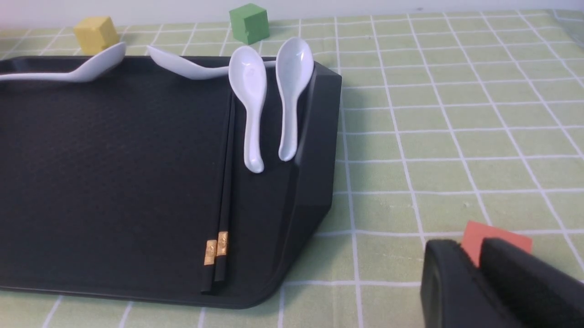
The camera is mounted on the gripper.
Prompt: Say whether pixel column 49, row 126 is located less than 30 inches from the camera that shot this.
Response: Yes.

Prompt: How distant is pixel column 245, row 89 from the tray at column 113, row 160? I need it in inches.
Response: 5.6

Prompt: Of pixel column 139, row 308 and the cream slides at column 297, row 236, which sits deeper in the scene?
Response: Can't see any cream slides.

